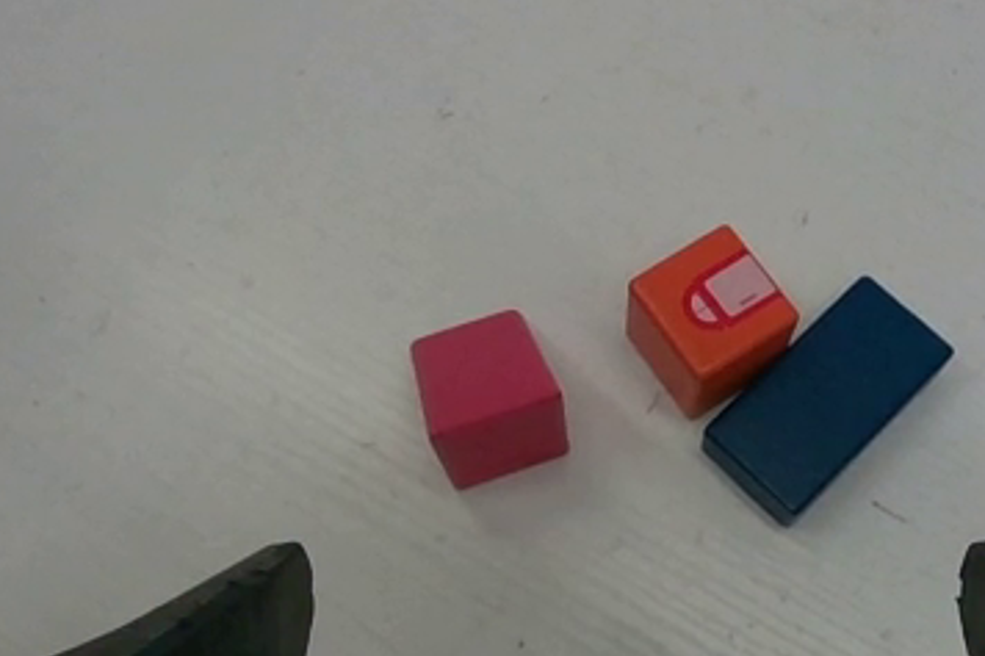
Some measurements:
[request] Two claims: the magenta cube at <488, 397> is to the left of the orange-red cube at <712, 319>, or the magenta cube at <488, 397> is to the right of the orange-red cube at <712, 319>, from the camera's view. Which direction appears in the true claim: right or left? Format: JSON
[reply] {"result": "left"}
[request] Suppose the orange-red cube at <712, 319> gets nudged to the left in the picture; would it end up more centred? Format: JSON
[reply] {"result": "yes"}
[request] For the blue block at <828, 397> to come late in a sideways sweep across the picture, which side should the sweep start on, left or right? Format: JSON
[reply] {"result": "left"}
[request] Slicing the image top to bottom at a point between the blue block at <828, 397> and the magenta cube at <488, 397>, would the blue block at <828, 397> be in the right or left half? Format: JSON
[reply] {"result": "right"}
